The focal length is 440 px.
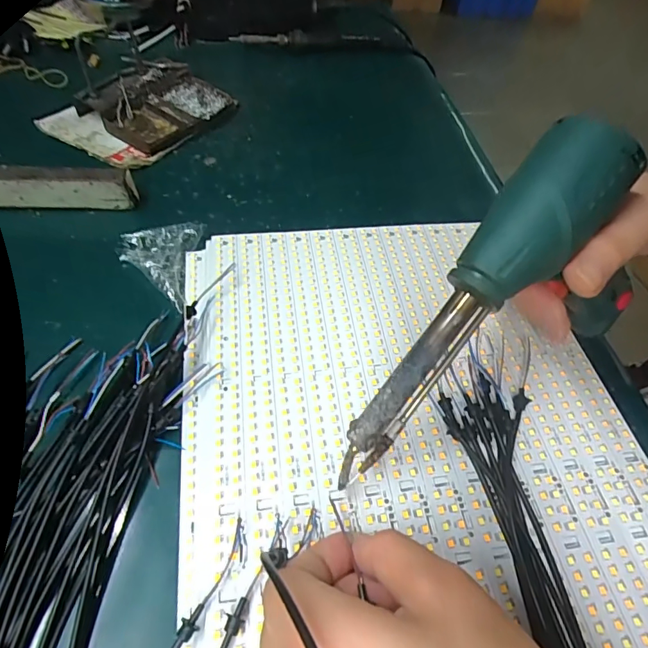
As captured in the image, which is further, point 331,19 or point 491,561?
point 331,19

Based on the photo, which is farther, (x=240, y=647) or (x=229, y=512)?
(x=229, y=512)

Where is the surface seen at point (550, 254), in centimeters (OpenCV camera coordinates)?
(9.5, -2.9, 18.5)

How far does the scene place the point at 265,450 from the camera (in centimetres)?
23.2

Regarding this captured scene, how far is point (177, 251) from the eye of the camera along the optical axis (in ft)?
1.07

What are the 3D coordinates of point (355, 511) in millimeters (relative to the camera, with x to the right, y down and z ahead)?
(15, 92, 216)

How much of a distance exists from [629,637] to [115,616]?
0.22 meters

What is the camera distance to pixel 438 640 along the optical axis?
125 mm

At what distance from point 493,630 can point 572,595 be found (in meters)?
0.10

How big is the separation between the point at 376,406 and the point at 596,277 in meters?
0.11

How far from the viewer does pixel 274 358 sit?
266 mm

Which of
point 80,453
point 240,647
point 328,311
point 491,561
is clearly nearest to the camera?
point 240,647

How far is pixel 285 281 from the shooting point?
304 millimetres

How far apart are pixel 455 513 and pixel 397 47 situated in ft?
1.80

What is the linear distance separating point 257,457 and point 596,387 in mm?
206

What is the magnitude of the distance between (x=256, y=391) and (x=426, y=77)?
452 mm

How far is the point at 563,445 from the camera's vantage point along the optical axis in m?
0.24

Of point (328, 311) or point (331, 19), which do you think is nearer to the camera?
point (328, 311)

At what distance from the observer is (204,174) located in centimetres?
38.9

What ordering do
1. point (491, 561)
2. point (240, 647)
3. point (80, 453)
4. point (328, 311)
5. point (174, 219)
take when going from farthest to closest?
point (174, 219), point (328, 311), point (80, 453), point (491, 561), point (240, 647)

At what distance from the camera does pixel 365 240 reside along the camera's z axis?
1.092 feet

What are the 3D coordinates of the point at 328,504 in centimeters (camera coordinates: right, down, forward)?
(0.2, 8.9, 21.8)

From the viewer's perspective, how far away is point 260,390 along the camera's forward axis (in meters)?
0.25
